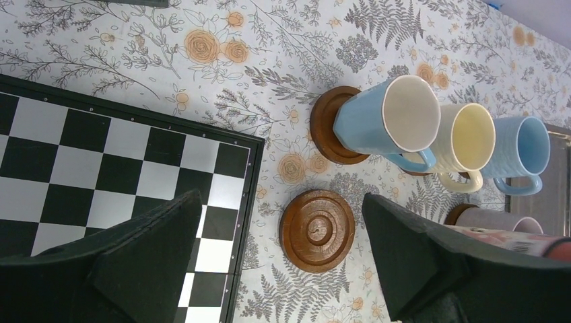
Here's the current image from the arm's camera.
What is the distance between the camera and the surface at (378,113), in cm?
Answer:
29 centimetres or so.
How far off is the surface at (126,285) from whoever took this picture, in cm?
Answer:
8 centimetres from the camera.
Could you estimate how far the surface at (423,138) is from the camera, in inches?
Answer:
That's 13 inches.
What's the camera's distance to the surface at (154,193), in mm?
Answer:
Somewhere near 293 millimetres.
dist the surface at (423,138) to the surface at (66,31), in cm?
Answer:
Around 38 centimetres, point to point.
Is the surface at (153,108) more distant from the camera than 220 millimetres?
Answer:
yep
